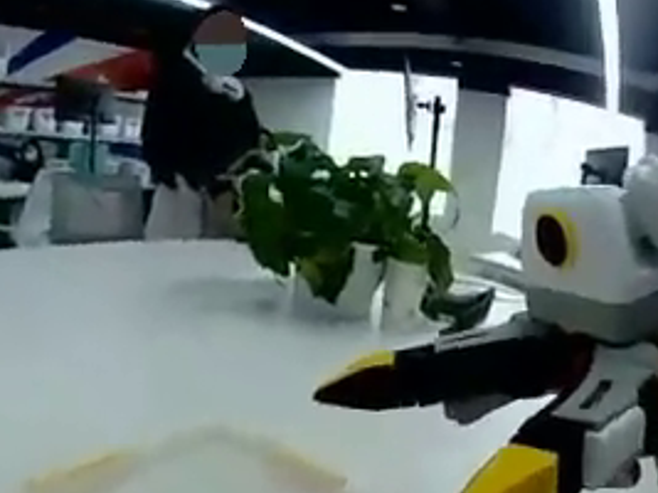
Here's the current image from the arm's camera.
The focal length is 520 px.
closest between the spot at pixel (94, 378) and the spot at pixel (149, 156) = spot at pixel (94, 378)
estimated depth of the spot at pixel (570, 484) (cm) = 15.6
camera depth of the spot at pixel (181, 178) (cm) = 162.2
the spot at pixel (67, 146) distance from lens (cm) = 451.8
closest to lens, the spot at pixel (329, 444) or the spot at pixel (277, 299) = spot at pixel (329, 444)
